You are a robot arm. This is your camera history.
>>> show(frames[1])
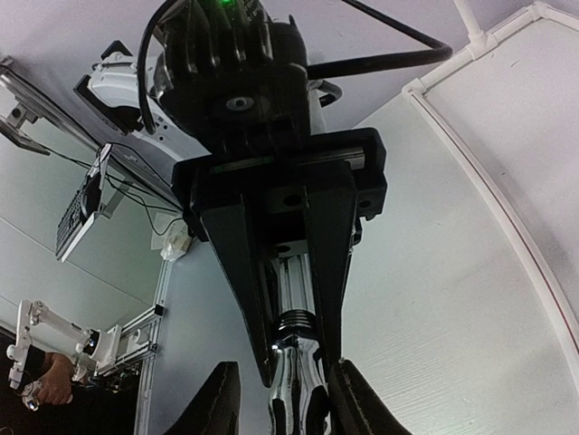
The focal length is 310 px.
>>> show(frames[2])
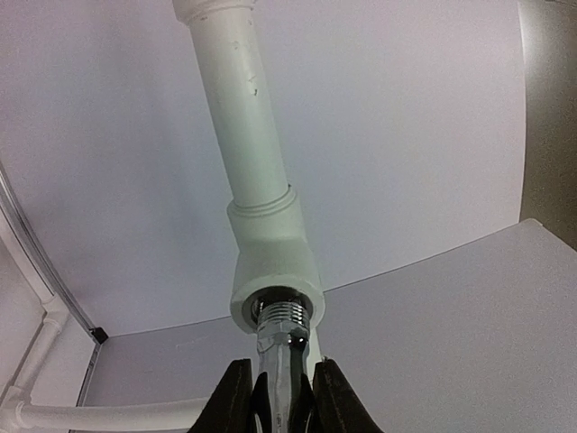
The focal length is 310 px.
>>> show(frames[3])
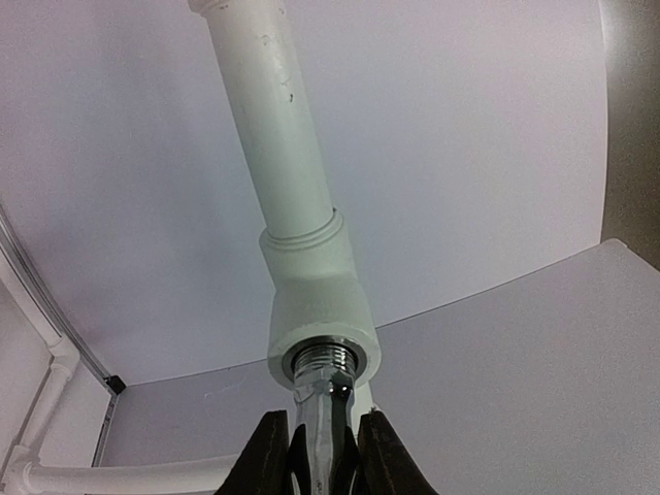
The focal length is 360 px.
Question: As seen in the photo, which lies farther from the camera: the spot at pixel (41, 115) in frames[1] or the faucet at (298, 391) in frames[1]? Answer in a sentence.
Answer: The spot at pixel (41, 115) in frames[1] is further.

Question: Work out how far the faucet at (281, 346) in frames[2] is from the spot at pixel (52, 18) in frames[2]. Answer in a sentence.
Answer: My estimate is 0.482 m.

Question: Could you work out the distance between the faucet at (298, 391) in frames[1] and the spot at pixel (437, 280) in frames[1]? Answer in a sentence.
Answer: It comes to 0.328 m.

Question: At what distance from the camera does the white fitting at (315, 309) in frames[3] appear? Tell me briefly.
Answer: Looks like 0.117 m.

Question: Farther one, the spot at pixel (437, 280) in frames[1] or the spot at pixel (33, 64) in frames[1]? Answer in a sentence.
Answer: The spot at pixel (33, 64) in frames[1] is deeper.

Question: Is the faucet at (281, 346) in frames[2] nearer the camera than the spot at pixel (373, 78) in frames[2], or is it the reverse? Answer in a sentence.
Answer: I'd say the faucet at (281, 346) in frames[2].

